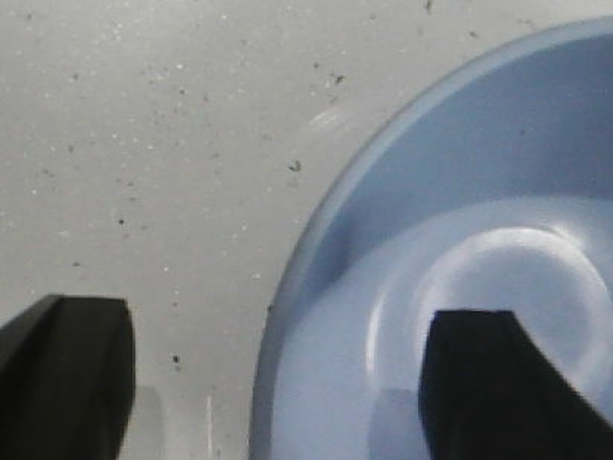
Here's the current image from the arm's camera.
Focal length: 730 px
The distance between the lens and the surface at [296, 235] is 17.5 cm.
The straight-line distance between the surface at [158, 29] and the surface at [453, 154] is 7.3 cm.
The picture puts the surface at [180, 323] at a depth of 17.2 cm.
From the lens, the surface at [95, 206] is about 16.7 cm away.
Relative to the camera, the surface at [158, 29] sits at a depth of 16.7 cm.
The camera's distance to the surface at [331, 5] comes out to 17.3 cm.
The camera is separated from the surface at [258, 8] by 17.0 cm.
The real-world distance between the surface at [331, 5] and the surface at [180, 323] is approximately 8.4 cm.
